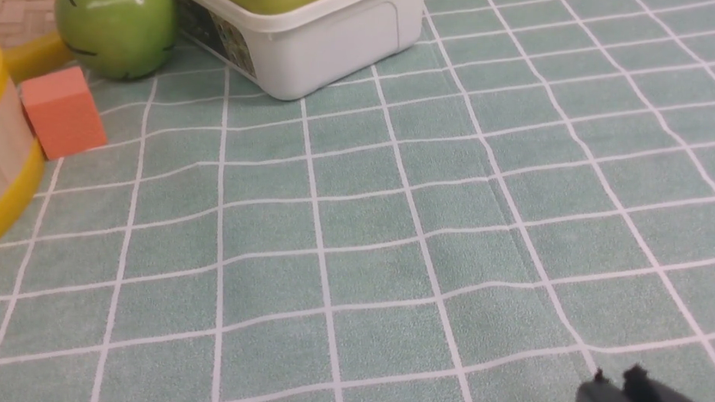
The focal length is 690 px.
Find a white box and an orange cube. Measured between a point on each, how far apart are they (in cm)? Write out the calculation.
White box: at (314, 41), depth ≈ 40.8 cm
Orange cube: at (62, 112), depth ≈ 39.4 cm
Gap in the image plane ≈ 14.8 cm
Depth gap = 40.8 - 39.4 = 1.4 cm
Distance = √(gap in the image plane² + depth gap²) = √(14.8² + 1.4²) = 14.9 cm
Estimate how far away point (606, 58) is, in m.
0.428
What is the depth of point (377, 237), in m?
0.331
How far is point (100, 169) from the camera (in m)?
0.396
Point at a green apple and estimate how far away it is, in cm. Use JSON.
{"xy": [115, 24], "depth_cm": 42.9}
